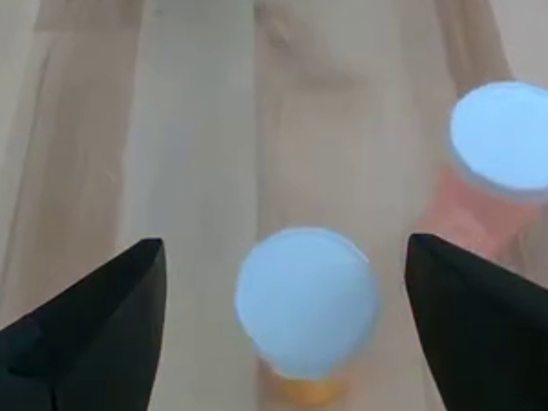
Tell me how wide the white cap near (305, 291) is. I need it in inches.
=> 1.0 inches
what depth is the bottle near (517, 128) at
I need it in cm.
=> 11.9 centimetres
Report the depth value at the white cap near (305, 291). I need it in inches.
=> 4.2 inches
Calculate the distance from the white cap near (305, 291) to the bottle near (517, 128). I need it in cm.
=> 5.5 centimetres
